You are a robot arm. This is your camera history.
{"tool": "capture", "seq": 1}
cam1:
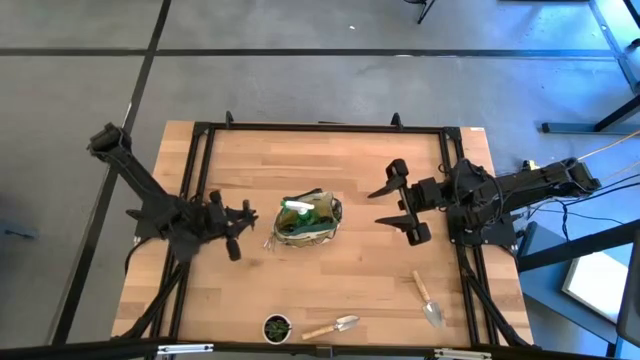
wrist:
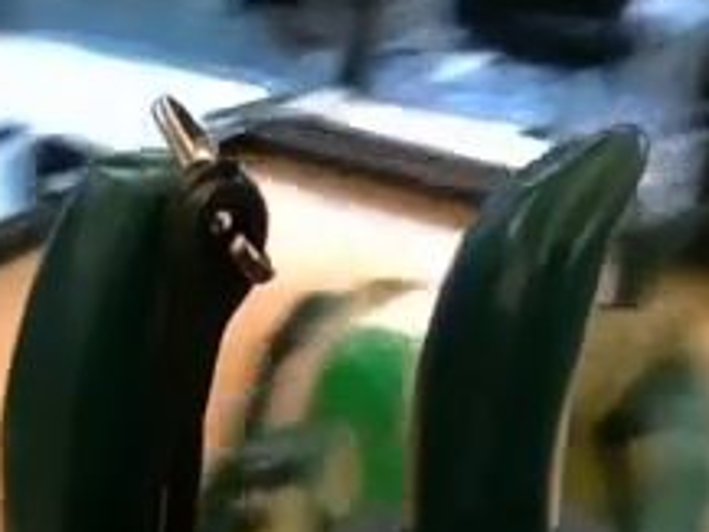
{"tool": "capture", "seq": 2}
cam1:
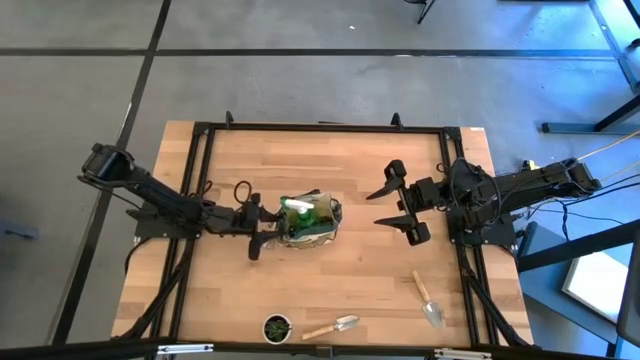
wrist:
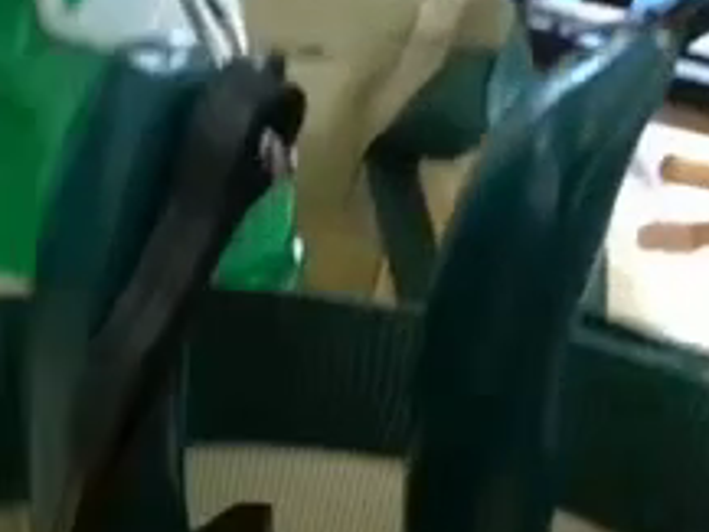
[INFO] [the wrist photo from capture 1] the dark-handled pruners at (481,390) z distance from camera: 8.3 cm
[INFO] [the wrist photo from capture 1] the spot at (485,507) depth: 8.3 cm
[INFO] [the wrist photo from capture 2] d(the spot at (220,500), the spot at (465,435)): 3.0 cm
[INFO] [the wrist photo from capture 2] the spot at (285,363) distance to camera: 10.5 cm
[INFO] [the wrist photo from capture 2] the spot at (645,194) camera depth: 52.0 cm
